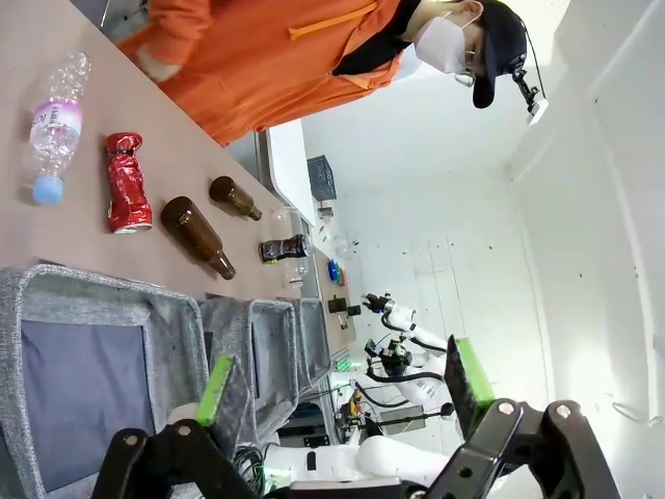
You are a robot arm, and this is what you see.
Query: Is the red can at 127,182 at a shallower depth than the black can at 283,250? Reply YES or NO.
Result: YES.
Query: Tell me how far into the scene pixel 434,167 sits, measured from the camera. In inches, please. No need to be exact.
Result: 139 in.
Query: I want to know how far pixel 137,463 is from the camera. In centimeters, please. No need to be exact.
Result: 8 cm.
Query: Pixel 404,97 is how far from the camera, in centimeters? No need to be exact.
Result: 244 cm.
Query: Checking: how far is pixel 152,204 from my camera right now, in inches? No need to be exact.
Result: 20 in.
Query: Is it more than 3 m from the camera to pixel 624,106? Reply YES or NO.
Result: NO.
